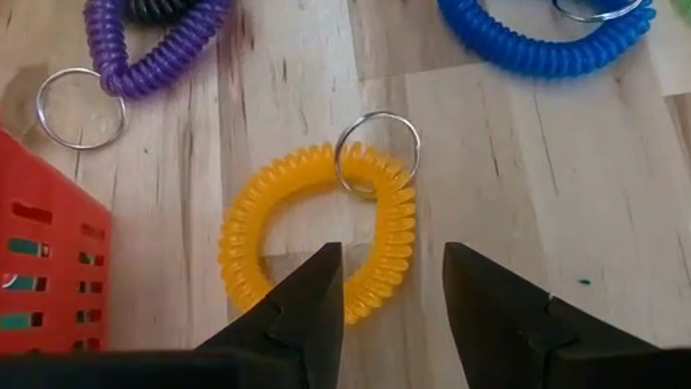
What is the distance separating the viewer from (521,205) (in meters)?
0.12

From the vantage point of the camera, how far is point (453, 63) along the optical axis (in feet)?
0.43

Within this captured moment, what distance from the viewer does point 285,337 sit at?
0.06 metres

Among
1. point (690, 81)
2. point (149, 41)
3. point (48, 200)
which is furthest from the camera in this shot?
point (149, 41)

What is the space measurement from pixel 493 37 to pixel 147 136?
0.361 feet

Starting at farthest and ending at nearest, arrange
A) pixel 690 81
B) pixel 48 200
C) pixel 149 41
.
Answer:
1. pixel 149 41
2. pixel 690 81
3. pixel 48 200

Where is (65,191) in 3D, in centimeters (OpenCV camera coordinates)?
(-6.6, -0.1, 10.3)

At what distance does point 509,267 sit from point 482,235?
0.036 feet

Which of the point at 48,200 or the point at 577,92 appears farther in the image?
the point at 577,92

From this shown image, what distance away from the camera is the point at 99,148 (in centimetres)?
13.8

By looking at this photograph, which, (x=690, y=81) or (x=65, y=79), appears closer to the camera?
(x=690, y=81)

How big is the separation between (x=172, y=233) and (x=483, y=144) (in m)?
0.10

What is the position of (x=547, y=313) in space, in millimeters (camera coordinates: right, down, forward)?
(32, 19, 68)

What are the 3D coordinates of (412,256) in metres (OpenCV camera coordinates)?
(0.019, 0.017, 0.120)

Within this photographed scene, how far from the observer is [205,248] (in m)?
0.13

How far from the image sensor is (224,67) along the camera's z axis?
14.0 centimetres

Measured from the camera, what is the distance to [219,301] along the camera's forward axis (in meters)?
0.12

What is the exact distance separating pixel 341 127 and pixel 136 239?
0.227 feet

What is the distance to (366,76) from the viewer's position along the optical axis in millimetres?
134

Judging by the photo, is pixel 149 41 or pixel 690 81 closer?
pixel 690 81

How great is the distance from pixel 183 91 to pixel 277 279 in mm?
68

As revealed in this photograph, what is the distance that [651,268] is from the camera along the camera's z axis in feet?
0.37

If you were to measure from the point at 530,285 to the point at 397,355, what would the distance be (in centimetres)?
4.9
